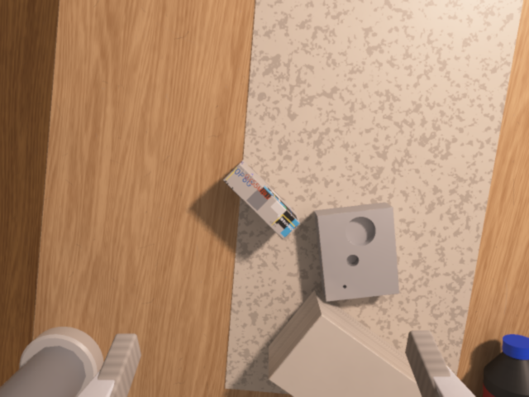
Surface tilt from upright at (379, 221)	90 deg
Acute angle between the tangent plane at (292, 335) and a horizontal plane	90 deg
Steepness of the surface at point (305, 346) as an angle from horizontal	0 deg
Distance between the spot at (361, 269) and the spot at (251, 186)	15cm
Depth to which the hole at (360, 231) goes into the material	1cm
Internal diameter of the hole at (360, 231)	3cm
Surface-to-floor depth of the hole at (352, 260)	1cm
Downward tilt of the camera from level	81 deg
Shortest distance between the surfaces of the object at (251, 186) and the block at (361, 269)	2cm
